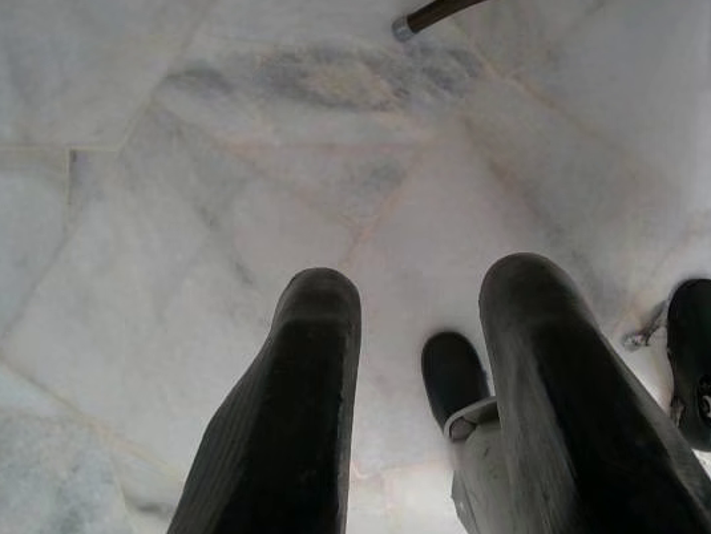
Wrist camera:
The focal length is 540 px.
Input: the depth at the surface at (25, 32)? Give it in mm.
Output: about 704 millimeters
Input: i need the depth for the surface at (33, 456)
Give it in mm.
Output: about 699 millimeters
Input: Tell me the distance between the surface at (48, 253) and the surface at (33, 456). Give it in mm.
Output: about 256 millimeters
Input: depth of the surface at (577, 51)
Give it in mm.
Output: about 620 millimeters
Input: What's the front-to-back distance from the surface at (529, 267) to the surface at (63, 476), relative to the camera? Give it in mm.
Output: about 601 millimeters
